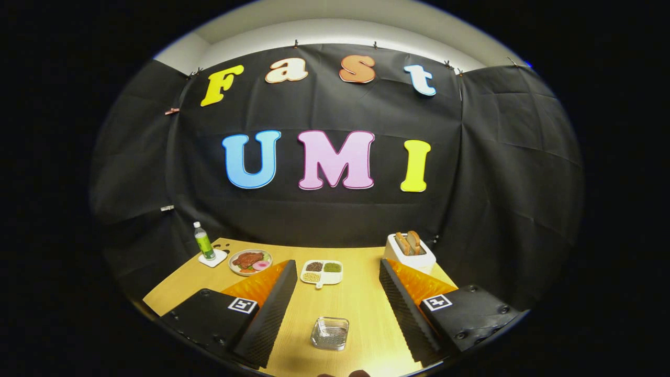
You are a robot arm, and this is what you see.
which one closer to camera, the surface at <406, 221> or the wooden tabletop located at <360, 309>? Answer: The wooden tabletop located at <360, 309>
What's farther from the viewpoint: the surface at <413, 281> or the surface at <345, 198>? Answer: The surface at <345, 198>
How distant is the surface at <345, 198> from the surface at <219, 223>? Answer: 0.784 m
